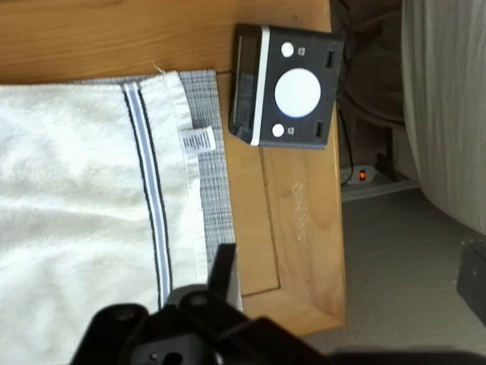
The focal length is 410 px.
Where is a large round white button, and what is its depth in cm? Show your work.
Position in the image: (297, 93)
Opposite edges: (280, 109), (314, 75)
Span in pixels = sqrt((314 - 280)^2 + (109 - 75)^2) = 48 px
True span ≈ 3.9 cm
Distance = focal length * true span / span in pixels = 410 * 3.9 / 48 = 33.3 cm
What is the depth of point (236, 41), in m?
0.37
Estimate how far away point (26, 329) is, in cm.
44.4
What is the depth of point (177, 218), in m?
0.44
